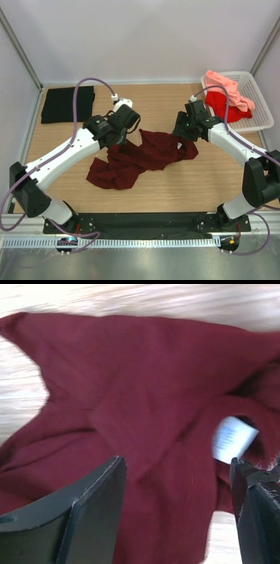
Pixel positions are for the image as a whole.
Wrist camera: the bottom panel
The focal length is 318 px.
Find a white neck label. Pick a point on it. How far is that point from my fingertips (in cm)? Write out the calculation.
Where the fingertips would meet: pixel (176, 465), depth ≈ 14.9 cm
White neck label: pixel (233, 438), depth ≈ 20.1 cm
Ahead = object depth − fingertip depth = 20.1 − 14.9 = 5.2 cm
Right of the fingertips ≈ 3.5 cm
Down from the fingertips ≈ -1.1 cm
Straight-line distance = √(ahead² + right² + down²) = √(5.2² + 3.5² + (-1.1)²) = 6.4 cm
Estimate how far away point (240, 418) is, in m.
0.20
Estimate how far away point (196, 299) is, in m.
0.21
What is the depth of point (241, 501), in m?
0.13
